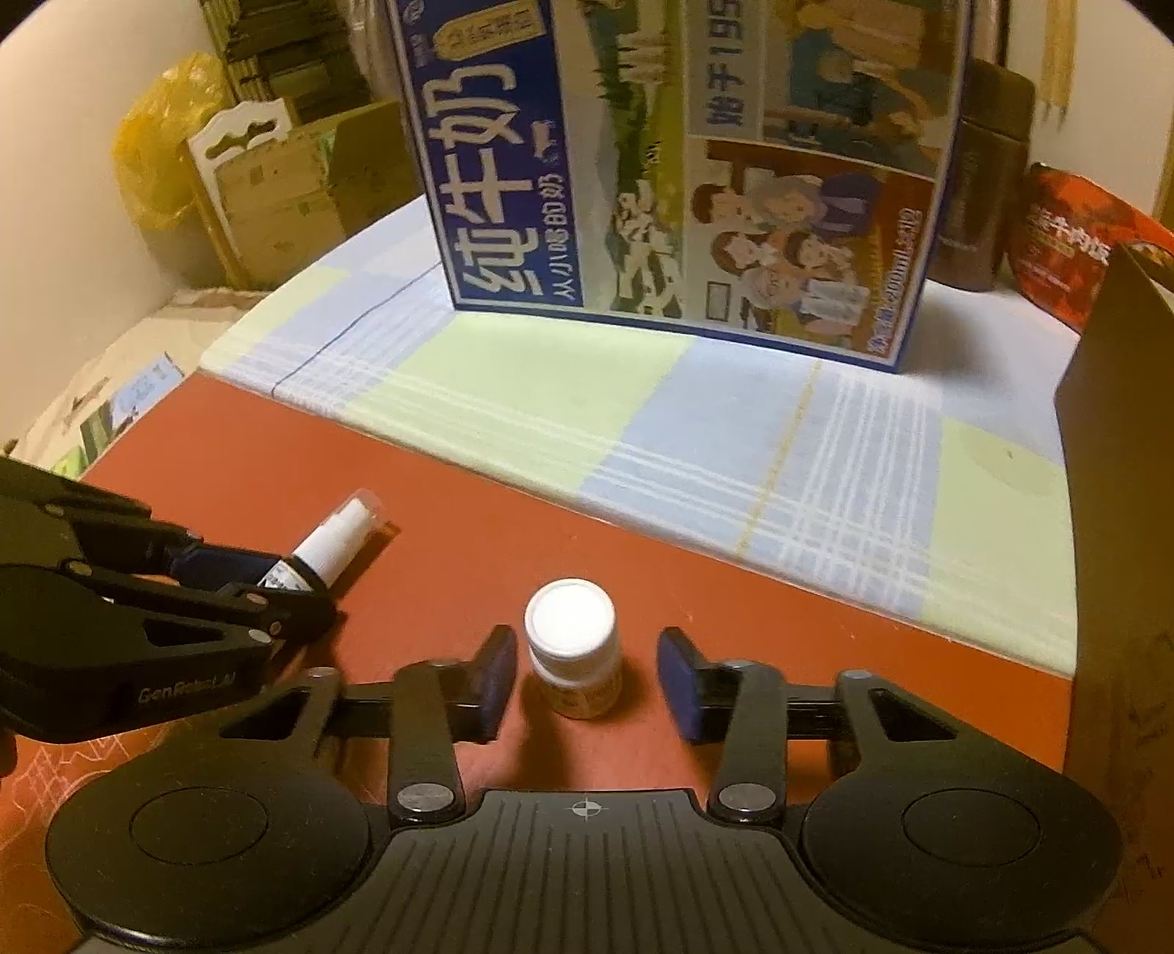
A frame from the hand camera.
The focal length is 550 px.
Q: Counting objects from the left edge of the photo, would the brown jar be counted before the small white pill bottle located at (572, 634)?
A: no
Q: If I tell someone standing where the camera is to look left of the small white pill bottle located at (572, 634) to find the brown jar, is that correct advice?
A: no
Q: Which way should the gripper drift, right or left, to steer clear of the brown box located at (299, 194)?
A: right
